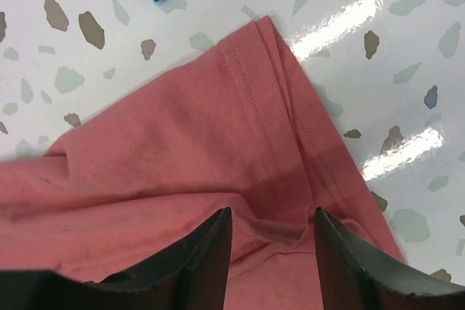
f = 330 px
Prompt: How far is the red cloth at (232, 129) laterally from where the fingertips are, in mm?
Response: 22 left

Prompt: Compute the distance along the gripper's forward axis from the finger tips to the red cloth at (232, 129). (in mm)
Response: 53

